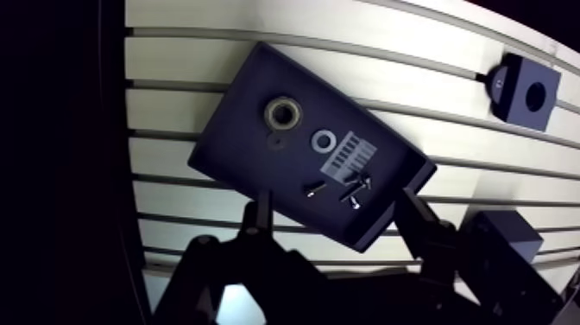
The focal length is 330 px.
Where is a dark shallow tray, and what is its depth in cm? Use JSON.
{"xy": [258, 104], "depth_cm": 29.5}
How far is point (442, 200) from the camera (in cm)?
36.5
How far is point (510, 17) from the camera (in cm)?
26.4
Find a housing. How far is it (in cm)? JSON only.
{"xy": [524, 90], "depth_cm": 27.4}
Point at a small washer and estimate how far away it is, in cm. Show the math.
Pixel: (325, 139)
Edge pixels: (312, 137), (335, 145)
Apparent size = √((335 - 312)² + (145 - 137)²) = 24 px
True size ≈ 2.3 cm
Depth = focal length · true size / apparent size = 330 · 2.3 / 24 = 31.6 cm
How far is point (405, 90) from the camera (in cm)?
29.9
